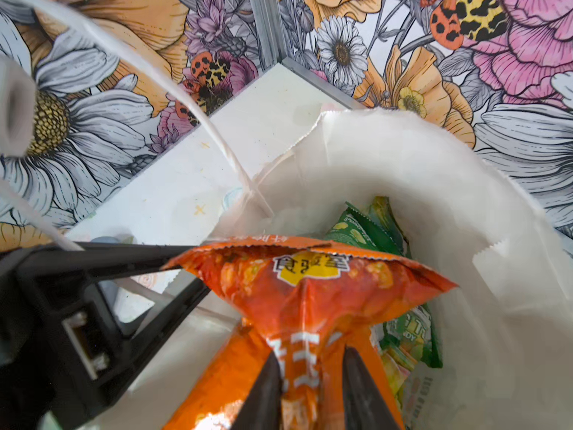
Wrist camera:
What left-right and up-down translation of the end effector aligns it with the crinkly orange foil packet at pixel column 310, row 289, leaving depth alone?
1) 0.0 inches to the right, then 0.9 inches down
2) 0.0 inches to the right, then 0.9 inches up
2
Along the approach axis, how far is the crinkly orange foil packet at pixel column 310, row 289 ahead of the jaws?
1) 1.0 inches
2) 2.0 inches
3) 4.2 inches
4) 0.5 inches
4
